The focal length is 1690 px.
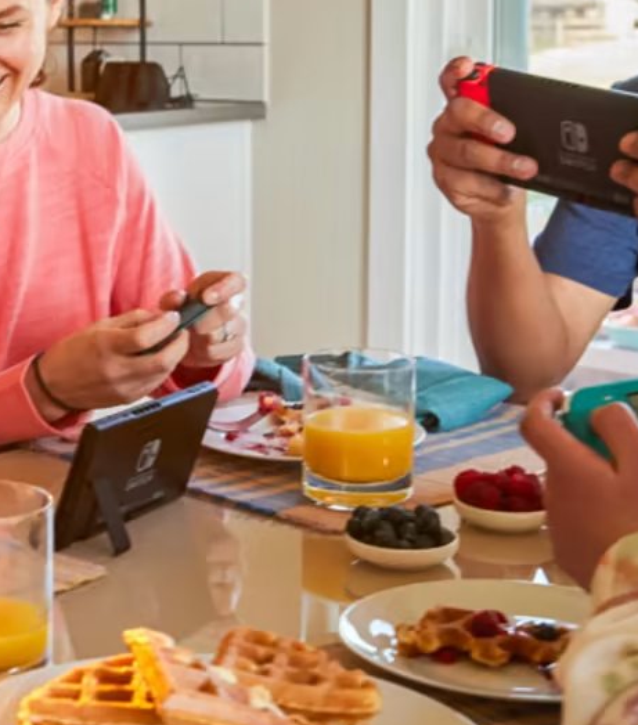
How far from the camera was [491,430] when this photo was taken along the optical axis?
181cm

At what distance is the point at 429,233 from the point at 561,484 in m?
2.34

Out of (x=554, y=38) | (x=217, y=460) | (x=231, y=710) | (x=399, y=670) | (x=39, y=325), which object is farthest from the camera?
(x=554, y=38)

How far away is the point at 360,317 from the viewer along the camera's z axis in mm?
3556

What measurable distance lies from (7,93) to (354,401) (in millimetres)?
788

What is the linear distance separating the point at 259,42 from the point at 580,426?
2.56m

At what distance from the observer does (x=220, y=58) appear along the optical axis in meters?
3.67

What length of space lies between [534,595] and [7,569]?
1.31 ft

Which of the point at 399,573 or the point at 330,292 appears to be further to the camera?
the point at 330,292

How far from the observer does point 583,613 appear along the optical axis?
4.09 feet

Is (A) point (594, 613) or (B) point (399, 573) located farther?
(B) point (399, 573)

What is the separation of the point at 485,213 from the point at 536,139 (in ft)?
0.63

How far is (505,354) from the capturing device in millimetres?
2073

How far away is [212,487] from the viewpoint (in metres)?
1.58

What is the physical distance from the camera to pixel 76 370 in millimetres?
1740

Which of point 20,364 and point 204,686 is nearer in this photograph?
point 204,686

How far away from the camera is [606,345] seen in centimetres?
325

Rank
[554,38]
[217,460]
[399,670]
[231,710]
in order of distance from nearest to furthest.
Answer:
[231,710]
[399,670]
[217,460]
[554,38]

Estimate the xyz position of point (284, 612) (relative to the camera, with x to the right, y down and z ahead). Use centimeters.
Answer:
(-3, 18, 127)

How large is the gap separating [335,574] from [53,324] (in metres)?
0.88

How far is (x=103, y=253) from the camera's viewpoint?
85.3 inches

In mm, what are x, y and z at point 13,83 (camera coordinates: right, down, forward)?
(-384, -350, 2093)

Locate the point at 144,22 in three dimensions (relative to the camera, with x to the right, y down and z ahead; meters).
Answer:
(-0.38, -0.74, 3.66)
